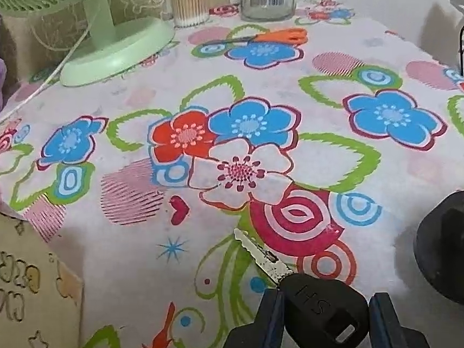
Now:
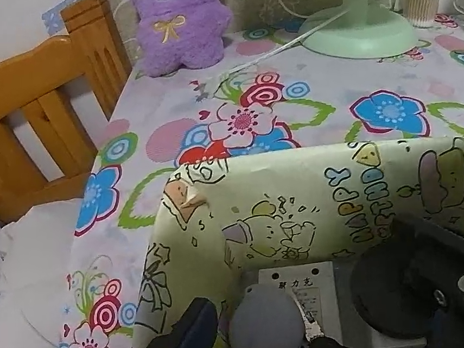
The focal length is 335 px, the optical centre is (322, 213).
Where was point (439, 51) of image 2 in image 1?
[180, 50]
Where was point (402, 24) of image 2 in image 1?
[150, 31]
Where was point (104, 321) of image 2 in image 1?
out of view
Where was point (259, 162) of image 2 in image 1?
out of view
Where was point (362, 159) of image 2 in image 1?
out of view
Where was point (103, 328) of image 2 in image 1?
out of view
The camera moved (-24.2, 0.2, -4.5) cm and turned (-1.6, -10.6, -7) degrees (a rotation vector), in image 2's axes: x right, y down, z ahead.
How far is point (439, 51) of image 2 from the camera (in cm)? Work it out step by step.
Match in image 1: (180, 50)
Lens distortion: too large to triangulate
Depth ~ 40.6 cm
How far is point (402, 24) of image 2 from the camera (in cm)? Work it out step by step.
Match in image 1: (150, 31)
Lens distortion: too large to triangulate
Depth ~ 41.8 cm
